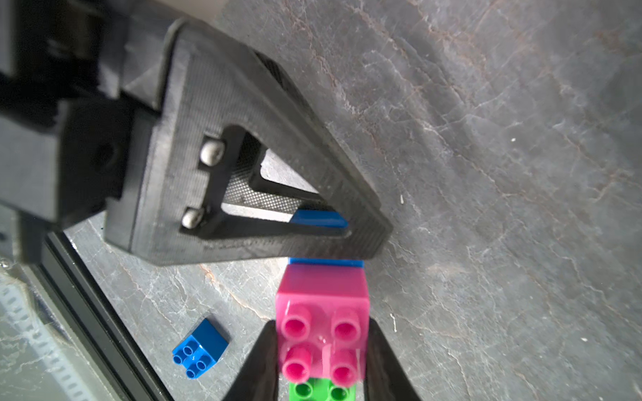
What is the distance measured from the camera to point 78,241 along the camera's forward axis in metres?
0.229

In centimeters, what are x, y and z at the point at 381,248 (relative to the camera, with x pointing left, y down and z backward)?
(-2.2, 1.6, -8.6)

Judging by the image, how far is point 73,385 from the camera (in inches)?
10.74

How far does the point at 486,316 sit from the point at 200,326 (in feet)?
0.752

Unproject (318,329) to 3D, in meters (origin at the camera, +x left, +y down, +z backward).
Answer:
(0.001, 0.041, -0.081)

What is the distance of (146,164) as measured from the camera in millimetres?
62

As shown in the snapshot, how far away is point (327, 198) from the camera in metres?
0.076

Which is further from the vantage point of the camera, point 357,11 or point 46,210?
point 357,11

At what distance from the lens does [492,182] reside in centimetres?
15.0

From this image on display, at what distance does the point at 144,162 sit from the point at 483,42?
0.173 meters

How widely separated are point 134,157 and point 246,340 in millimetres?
202

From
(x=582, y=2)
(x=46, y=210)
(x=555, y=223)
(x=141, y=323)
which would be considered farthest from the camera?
(x=141, y=323)

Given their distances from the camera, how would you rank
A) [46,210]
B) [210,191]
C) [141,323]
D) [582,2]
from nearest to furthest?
[46,210]
[210,191]
[582,2]
[141,323]

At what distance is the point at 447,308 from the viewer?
175 millimetres

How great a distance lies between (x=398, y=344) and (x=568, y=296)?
0.117 metres

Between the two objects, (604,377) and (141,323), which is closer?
(604,377)

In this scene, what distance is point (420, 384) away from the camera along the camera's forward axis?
0.635ft

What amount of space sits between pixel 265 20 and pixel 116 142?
0.136m

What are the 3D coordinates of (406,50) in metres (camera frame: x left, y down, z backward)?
(-0.051, -0.084, -0.143)

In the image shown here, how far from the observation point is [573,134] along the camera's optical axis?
0.137 metres

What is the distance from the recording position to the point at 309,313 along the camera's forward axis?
0.261ft

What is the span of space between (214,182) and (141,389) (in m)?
0.311

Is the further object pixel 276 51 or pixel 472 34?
pixel 276 51
